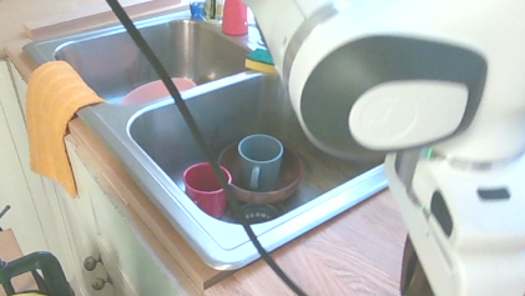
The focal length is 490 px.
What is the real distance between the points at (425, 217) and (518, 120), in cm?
11.7
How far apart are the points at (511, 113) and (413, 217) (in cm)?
14.7
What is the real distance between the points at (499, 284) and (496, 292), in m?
0.007
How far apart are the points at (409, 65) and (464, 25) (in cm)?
4.3
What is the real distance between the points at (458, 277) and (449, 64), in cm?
15.3
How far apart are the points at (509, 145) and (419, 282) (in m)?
0.173
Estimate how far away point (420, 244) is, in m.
0.419
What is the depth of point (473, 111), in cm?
29.3
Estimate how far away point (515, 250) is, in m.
0.324
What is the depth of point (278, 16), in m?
0.357
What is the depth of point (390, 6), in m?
0.282
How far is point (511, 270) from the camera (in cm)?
32.8
